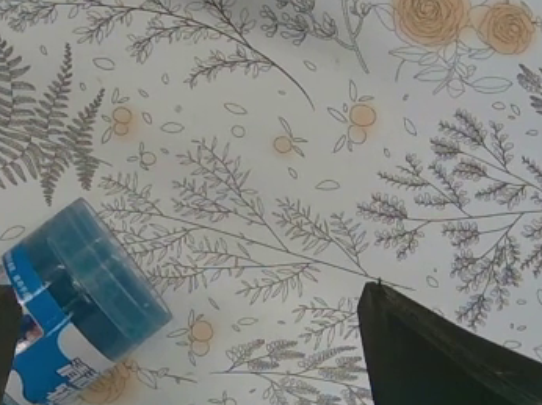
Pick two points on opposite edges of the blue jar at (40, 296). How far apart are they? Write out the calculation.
Real size ≈ 5.9 cm
Edge pixels: (7, 252), (98, 374)
Size in the image = √((98 − 7)² + (374 − 252)²) = 152 px
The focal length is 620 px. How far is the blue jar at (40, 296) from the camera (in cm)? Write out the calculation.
Depth = focal length × real size ÷ size in the image = 620 × 5.9 ÷ 152 = 24.1 cm
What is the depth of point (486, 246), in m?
0.300
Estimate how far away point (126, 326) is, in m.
0.233
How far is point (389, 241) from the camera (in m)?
0.298
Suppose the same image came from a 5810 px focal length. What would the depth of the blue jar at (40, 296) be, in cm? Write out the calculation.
Depth = focal length × real size ÷ size in the image = 5810 × 5.9 ÷ 152 = 225.5 cm
